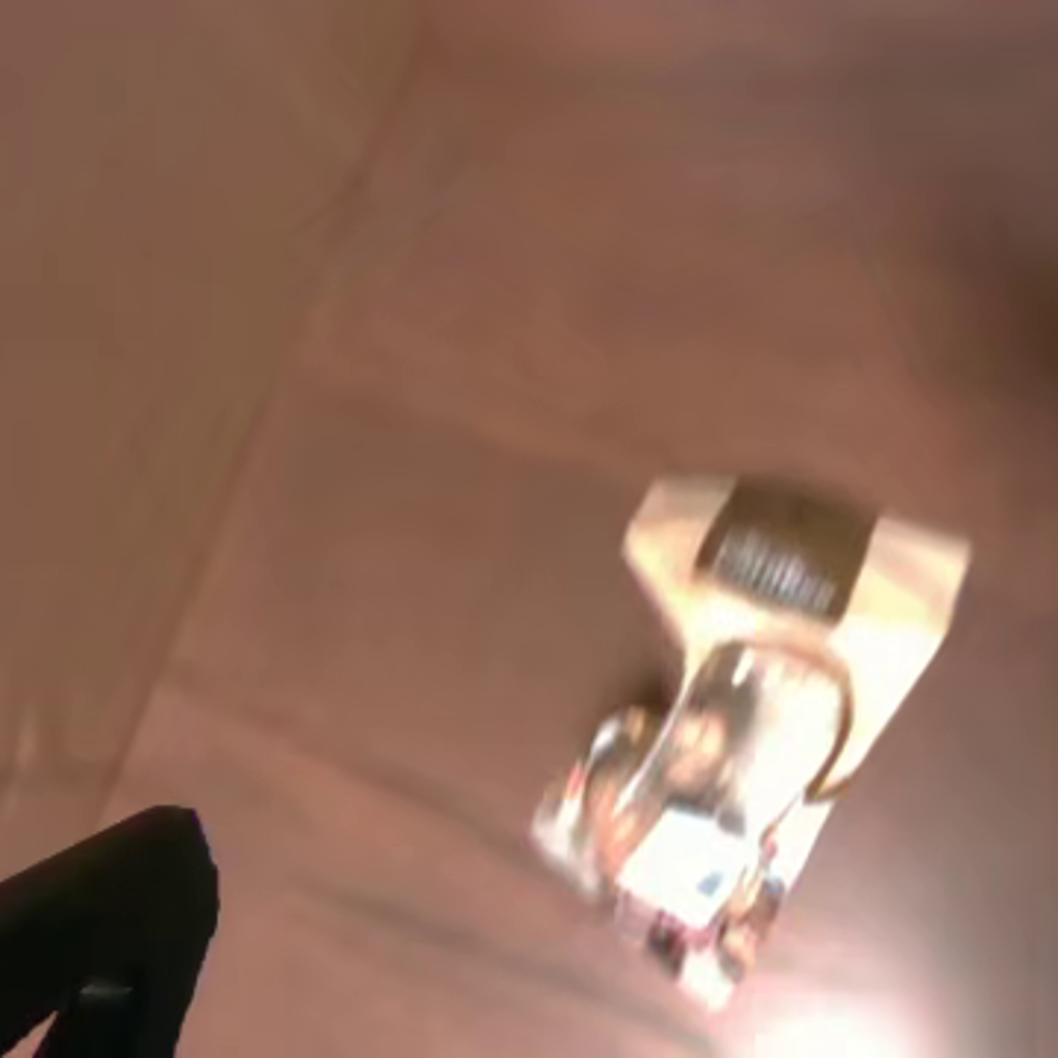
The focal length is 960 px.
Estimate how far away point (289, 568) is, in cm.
54.0
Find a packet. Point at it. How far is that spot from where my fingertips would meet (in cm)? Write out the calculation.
Where the fingertips would meet: at (658, 869), depth ≈ 9.5 cm
Packet: at (800, 586), depth ≈ 42.3 cm
Forward = object depth − fingertip depth = 42.3 − 9.5 = 32.8 cm
Right of the fingertips ≈ 6.0 cm
Down from the fingertips ≈ -1.0 cm
Distance = √(forward² + right² + down²) = √(32.8² + 6.0² + (-1.0)²) = 33.4 cm
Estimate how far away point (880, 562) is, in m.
0.433
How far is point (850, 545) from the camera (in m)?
0.445
